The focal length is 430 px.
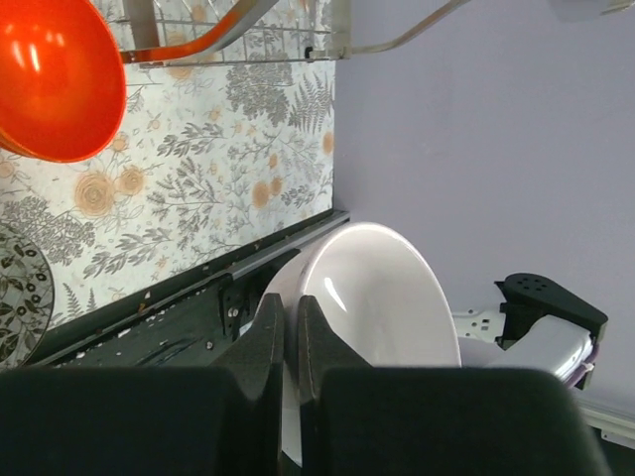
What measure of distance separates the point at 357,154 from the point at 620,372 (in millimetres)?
606

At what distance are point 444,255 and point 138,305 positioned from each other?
581 millimetres

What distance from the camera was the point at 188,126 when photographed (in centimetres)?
46.7

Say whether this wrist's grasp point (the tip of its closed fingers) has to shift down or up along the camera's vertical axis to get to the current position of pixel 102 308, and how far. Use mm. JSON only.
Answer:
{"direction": "down", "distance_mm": 49}

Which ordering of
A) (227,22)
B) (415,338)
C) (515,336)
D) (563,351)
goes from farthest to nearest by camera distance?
1. (515,336)
2. (563,351)
3. (227,22)
4. (415,338)

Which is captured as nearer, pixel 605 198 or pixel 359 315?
pixel 359 315

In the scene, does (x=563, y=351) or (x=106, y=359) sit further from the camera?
(x=563, y=351)

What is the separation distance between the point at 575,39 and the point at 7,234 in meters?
0.75

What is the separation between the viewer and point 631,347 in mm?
728

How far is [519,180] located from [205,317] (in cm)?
55.7

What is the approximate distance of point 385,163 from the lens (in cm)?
83.0

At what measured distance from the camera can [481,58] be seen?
70.5 cm

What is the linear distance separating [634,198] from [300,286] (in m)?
0.72

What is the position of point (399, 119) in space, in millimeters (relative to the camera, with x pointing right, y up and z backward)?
(150, 218, -793)

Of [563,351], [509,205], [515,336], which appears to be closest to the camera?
[563,351]

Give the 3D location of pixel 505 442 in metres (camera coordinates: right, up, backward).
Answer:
(0.014, -0.015, -0.031)

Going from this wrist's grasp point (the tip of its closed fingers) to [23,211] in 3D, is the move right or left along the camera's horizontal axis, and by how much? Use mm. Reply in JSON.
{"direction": "left", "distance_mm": 224}

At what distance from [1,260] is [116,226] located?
0.12m

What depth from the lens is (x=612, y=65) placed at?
63.1cm

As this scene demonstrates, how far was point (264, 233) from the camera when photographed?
0.63m

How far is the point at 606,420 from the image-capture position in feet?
2.53

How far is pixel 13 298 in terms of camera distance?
11.86 inches

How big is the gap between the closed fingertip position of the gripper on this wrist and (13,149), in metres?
0.22

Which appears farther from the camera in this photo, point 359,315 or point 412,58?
point 412,58

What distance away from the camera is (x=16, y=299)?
301 millimetres

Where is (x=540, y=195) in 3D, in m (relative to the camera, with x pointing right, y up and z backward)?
(0.371, 0.070, -0.724)

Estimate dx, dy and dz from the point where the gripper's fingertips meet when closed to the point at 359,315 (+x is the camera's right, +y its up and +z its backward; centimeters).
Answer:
(2.8, -1.8, -5.9)
